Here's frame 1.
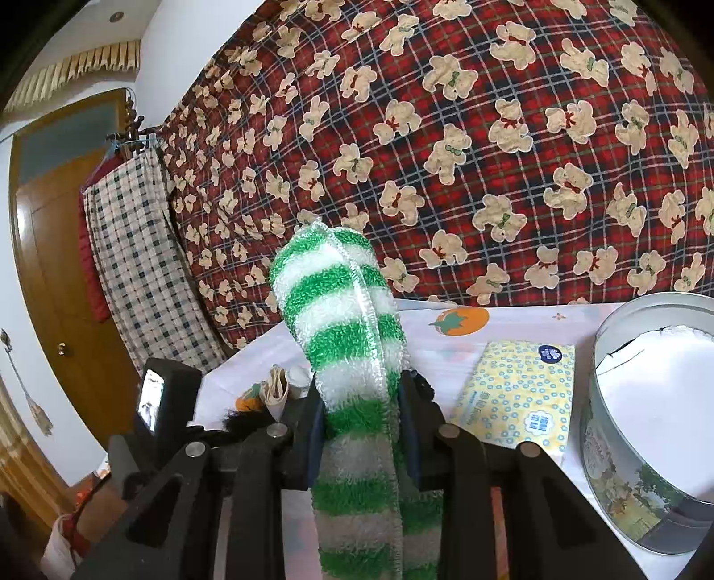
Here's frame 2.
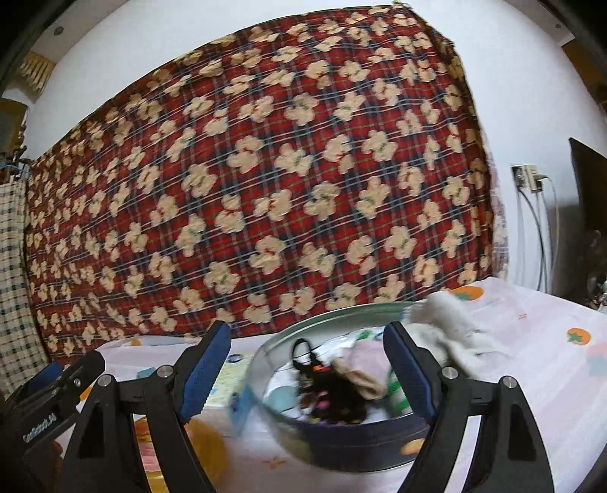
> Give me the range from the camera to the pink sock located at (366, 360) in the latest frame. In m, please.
Judging by eye, the pink sock located at (366, 360) in the latest frame is 0.20 m from the camera.
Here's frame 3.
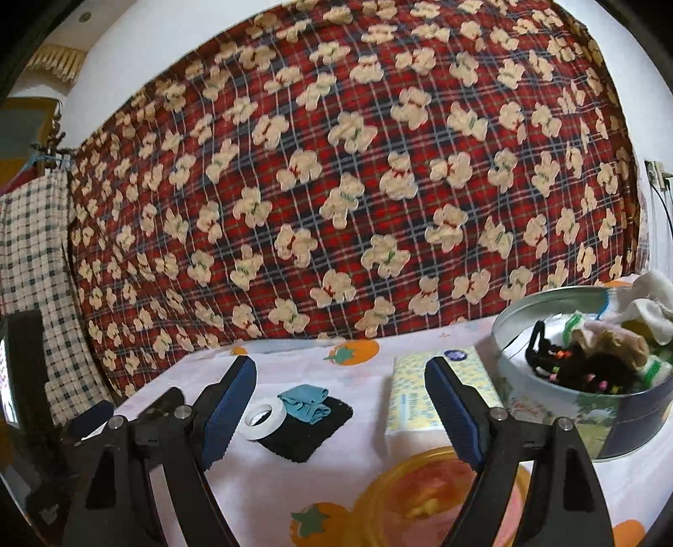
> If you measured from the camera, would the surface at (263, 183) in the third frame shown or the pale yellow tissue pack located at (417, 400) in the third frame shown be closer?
From the camera's viewpoint, the closer of the surface at (263, 183) in the third frame shown and the pale yellow tissue pack located at (417, 400) in the third frame shown is the pale yellow tissue pack located at (417, 400) in the third frame shown.
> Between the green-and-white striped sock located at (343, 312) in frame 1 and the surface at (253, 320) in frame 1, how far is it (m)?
The 3D distance between the surface at (253, 320) in frame 1 and the green-and-white striped sock located at (343, 312) in frame 1 comes to 0.83 m.
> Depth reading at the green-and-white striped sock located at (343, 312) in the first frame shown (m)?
The depth of the green-and-white striped sock located at (343, 312) in the first frame shown is 0.11 m.
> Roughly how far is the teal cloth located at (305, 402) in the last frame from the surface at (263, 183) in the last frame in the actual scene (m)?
The vector from the teal cloth located at (305, 402) in the last frame to the surface at (263, 183) in the last frame has a length of 0.34 m.
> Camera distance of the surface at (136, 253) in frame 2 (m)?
Relative to the camera, the surface at (136, 253) in frame 2 sits at a depth of 0.44 m.
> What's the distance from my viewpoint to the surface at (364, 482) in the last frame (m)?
The surface at (364, 482) in the last frame is at a depth of 0.17 m.
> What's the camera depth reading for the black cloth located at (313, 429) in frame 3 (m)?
From where the picture was taken, the black cloth located at (313, 429) in frame 3 is about 0.23 m away.
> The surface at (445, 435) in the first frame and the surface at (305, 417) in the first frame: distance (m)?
distance from the surface at (445, 435) in the first frame to the surface at (305, 417) in the first frame is roughly 0.05 m
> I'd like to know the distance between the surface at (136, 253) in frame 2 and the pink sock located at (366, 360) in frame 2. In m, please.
The Euclidean distance from the surface at (136, 253) in frame 2 to the pink sock located at (366, 360) in frame 2 measures 0.52 m.
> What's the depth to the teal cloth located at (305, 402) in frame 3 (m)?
The range from the camera to the teal cloth located at (305, 402) in frame 3 is 0.25 m.
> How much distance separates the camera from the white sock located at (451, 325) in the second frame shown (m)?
Measured from the camera, the white sock located at (451, 325) in the second frame shown is 0.18 m away.
